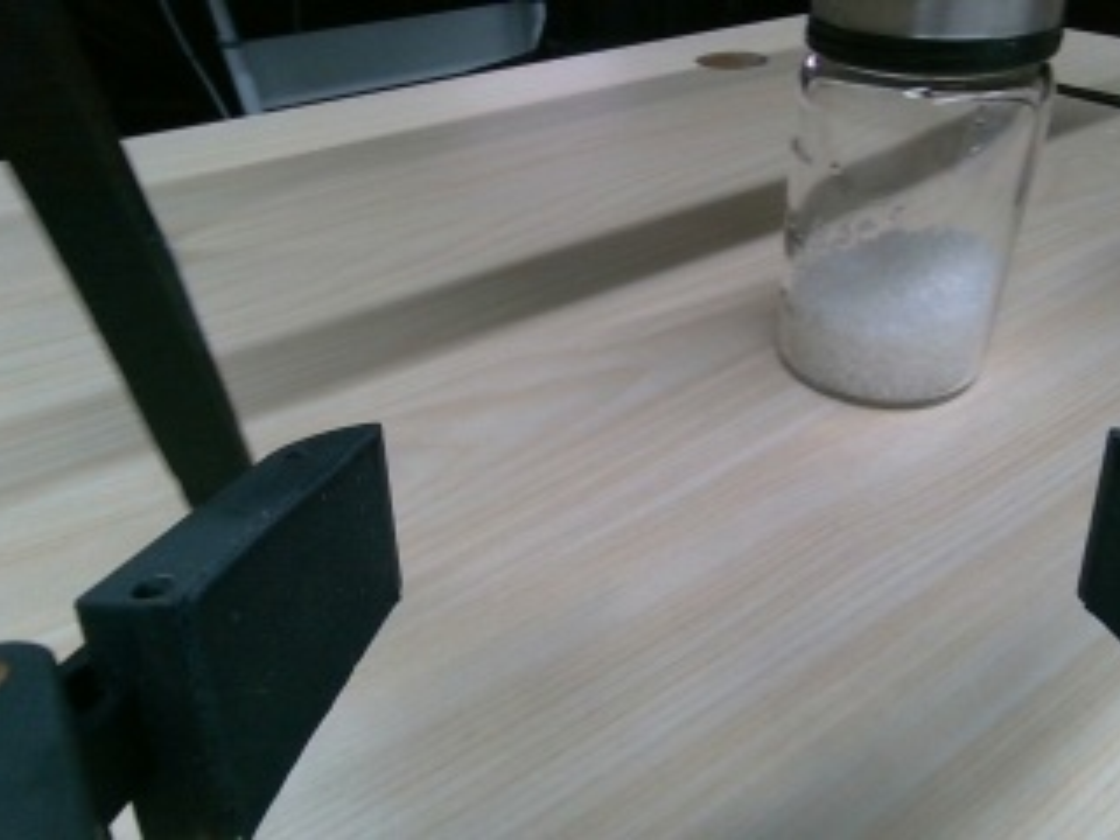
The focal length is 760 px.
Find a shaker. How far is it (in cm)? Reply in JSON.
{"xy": [908, 229], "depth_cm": 21.2}
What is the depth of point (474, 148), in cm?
44.7
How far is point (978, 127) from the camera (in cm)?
19.7
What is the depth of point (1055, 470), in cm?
21.3
